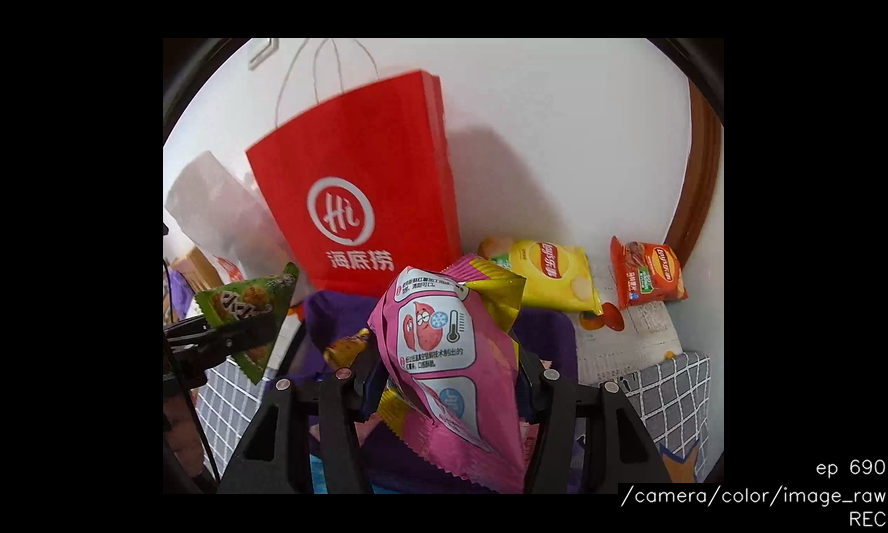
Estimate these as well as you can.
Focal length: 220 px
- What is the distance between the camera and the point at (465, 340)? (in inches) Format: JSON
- {"estimate_in": 2.7}
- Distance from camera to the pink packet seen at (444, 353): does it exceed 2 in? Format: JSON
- {"estimate": true}
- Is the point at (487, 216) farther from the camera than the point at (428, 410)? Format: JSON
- {"estimate": true}
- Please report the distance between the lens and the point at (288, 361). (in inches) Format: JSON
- {"estimate_in": 8.4}
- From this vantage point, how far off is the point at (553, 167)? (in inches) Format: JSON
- {"estimate_in": 10.2}
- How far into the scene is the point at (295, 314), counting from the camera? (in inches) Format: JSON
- {"estimate_in": 12.0}
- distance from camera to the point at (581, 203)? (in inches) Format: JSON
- {"estimate_in": 11.3}
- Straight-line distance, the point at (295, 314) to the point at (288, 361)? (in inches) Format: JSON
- {"estimate_in": 4.5}
